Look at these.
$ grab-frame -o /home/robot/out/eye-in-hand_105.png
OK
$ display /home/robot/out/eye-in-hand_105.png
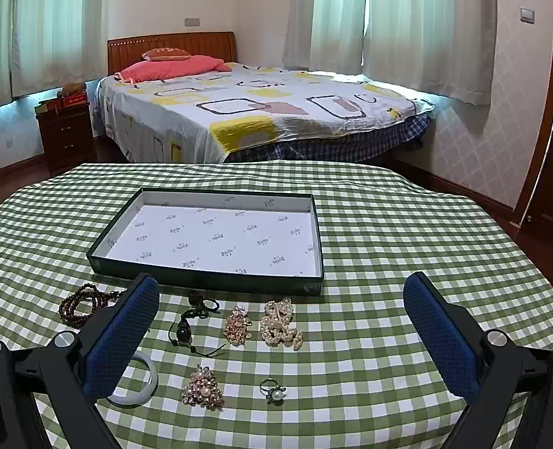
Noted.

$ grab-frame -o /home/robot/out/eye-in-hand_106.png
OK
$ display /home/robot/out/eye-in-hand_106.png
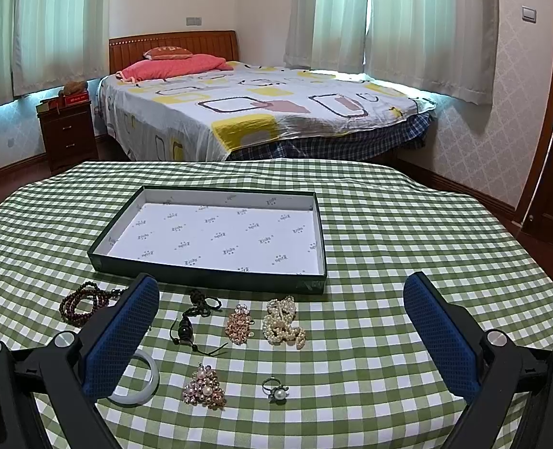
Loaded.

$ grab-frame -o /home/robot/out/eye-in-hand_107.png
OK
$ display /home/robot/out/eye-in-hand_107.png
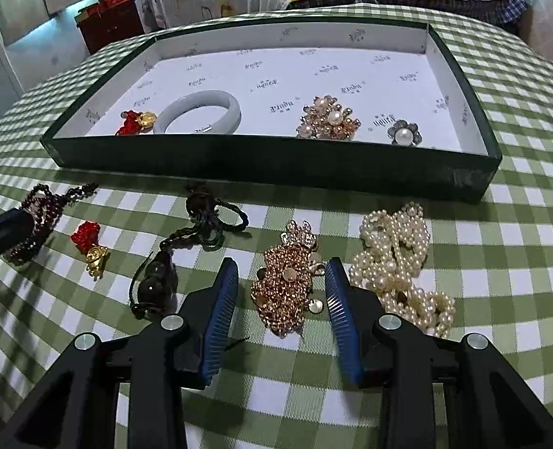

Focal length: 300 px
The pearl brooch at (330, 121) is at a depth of 166 mm.
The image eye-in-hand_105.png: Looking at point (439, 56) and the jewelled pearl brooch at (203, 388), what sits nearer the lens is the jewelled pearl brooch at (203, 388).
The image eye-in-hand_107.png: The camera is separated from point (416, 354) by 65 mm.
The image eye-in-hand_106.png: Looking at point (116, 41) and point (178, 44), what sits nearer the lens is point (116, 41).
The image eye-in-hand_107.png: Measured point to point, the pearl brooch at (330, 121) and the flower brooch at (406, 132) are 46 mm apart.
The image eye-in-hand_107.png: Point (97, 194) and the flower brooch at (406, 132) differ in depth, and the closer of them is the flower brooch at (406, 132).
